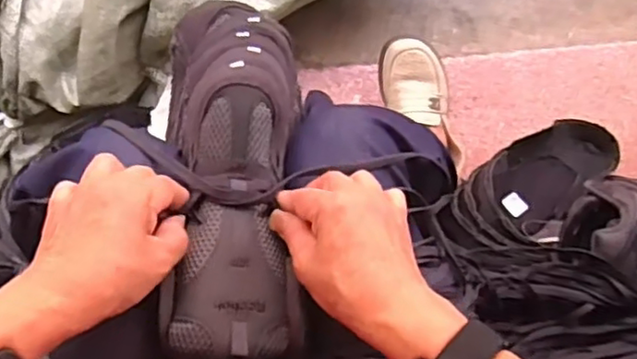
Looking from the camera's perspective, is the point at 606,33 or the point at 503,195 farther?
the point at 606,33

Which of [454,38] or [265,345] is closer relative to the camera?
[265,345]

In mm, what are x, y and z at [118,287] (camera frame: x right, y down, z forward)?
(-107, 58, 344)

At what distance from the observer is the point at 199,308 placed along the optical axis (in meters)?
0.397

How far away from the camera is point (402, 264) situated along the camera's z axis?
37.1cm

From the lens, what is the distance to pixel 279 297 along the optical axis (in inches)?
16.56

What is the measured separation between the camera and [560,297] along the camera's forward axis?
0.699m

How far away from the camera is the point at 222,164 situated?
438 mm

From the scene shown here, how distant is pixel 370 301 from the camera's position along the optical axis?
35.1 centimetres

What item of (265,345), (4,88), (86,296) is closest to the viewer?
(86,296)

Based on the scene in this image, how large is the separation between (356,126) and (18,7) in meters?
0.512

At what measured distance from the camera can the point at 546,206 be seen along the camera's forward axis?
33.51 inches

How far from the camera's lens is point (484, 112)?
3.141ft

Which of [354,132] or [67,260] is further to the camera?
[354,132]

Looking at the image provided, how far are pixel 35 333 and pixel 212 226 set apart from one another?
13.4 centimetres

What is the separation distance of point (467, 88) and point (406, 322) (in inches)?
26.61

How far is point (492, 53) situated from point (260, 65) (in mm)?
606

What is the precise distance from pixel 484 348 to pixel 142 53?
0.631 metres

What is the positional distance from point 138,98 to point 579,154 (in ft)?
2.003

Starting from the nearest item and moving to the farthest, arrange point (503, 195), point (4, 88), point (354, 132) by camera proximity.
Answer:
point (354, 132), point (4, 88), point (503, 195)

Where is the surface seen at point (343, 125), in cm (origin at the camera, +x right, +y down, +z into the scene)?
(1.9, -4.0, 47.6)

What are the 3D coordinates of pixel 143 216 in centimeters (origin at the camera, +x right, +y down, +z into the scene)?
(-9.9, 2.1, 36.3)

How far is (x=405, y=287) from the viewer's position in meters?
0.356
